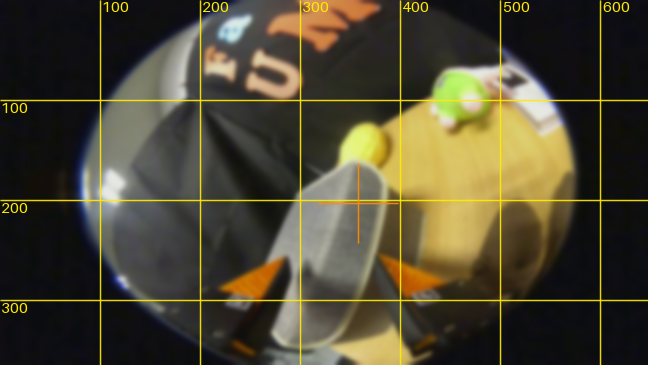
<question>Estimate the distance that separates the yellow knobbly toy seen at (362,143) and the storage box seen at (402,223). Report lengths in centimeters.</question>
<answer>It comes to 29.0 cm.</answer>
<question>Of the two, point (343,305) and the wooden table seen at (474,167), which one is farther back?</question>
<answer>That's the wooden table seen at (474,167).</answer>
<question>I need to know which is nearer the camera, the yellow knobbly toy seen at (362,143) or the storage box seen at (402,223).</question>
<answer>The closer one is the storage box.</answer>
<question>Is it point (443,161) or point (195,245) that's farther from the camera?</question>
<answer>Point (195,245), I'd say.</answer>
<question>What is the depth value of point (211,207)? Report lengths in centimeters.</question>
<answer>I'd estimate 81.2 cm.</answer>
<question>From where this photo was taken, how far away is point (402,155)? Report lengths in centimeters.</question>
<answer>40.6 cm, roughly.</answer>
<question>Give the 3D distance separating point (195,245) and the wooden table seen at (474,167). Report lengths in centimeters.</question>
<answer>~122.7 cm</answer>
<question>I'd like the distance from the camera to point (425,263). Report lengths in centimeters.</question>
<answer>I'd estimate 19.3 cm.</answer>
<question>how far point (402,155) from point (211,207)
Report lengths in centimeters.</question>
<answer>They're about 98.4 cm apart.</answer>
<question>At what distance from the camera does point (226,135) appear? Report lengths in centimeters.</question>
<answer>Depth: 96.1 cm.</answer>
